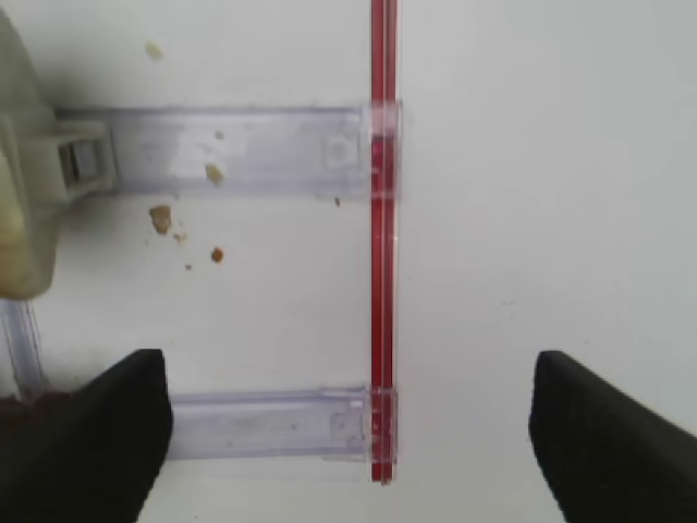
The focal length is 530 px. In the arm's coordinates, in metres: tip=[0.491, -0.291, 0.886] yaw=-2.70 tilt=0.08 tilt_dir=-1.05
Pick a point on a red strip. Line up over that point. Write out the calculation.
Red strip: at (381, 217)
Where the gripper would land: (350, 239)
Error right in the picture ≈ 0.013 m
Error up in the picture ≈ 0.009 m
Picture right, in the arm's axes = (cos(yaw), sin(yaw)) = (cos(-2.70), sin(-2.70)) = (-0.904, -0.427)
Picture up, in the arm's axes = (-sin(yaw), cos(yaw)) = (0.427, -0.904)
Move = error right × picture right + error up × picture up = 0.013 × (-0.904, -0.427) + 0.009 × (0.427, -0.904) = (-0.008, -0.014) m
New position = tip + move = (0.491, -0.291) + (-0.008, -0.014) = (0.483, -0.305) m
Length of the move = √((-0.008)² + (-0.014)²) = 0.016 m
Lined up before moving (within 0.02 m)? 0.016 < 0.02, so yes
